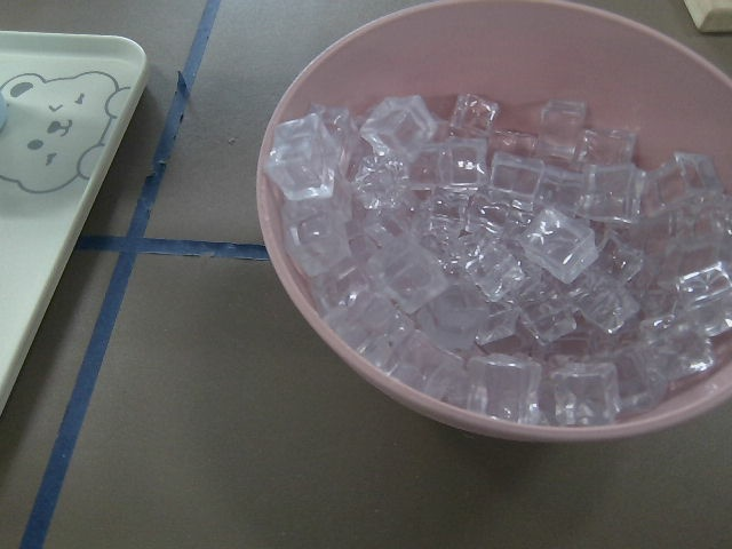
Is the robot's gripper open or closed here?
No gripper can be seen in this photo, so I can't tell whether it's open or closed.
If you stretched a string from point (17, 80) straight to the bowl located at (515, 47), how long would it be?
0.327 metres
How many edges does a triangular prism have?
A triangular prism has nine edges.
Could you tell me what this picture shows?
A pink bowl full of clear, ice-like cubes sits on a grey-brown surface marked with blue tape, next to a pale tray with a cartoon bear face on it.
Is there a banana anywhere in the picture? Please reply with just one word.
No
